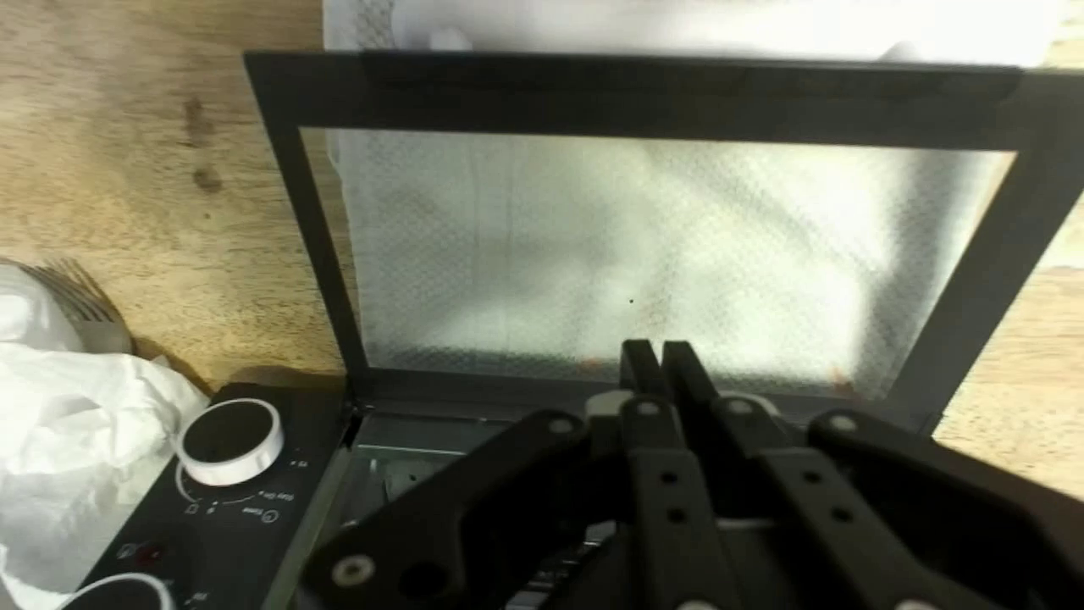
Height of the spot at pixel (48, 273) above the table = 0.0 centimetres
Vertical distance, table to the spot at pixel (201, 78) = 0.0 centimetres
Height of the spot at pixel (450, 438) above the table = 3.8 centimetres
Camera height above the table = 26.8 centimetres
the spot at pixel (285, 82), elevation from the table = 6.1 centimetres
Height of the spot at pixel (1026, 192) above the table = 5.4 centimetres
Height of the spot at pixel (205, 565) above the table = 12.1 centimetres
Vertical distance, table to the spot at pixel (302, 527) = 9.6 centimetres
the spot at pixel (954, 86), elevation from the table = 6.1 centimetres
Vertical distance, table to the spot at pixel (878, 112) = 6.0 centimetres
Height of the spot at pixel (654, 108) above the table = 6.0 centimetres
